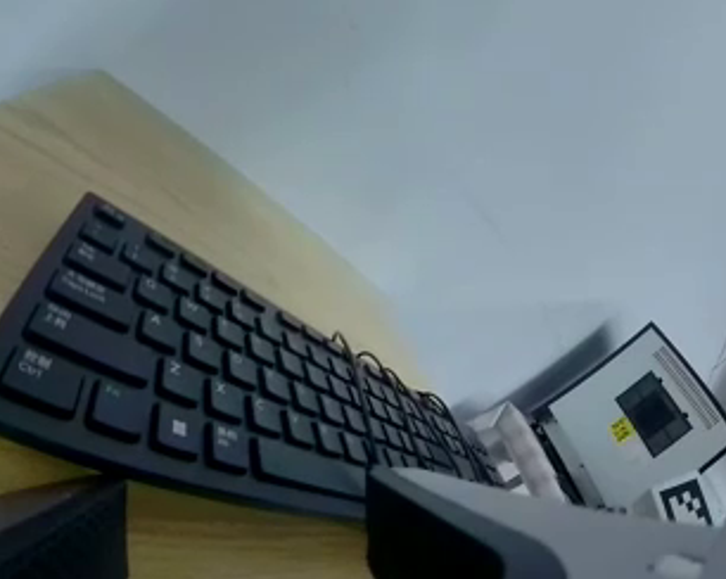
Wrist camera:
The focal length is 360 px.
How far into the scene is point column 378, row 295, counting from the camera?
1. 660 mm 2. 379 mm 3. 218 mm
1

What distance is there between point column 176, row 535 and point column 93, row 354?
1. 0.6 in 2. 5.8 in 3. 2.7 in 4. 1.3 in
3

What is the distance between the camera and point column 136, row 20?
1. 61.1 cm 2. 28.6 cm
2

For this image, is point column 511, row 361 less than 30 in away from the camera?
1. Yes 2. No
2

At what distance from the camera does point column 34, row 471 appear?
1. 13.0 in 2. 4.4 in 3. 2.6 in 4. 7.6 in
3

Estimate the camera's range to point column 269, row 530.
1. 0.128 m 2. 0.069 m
1

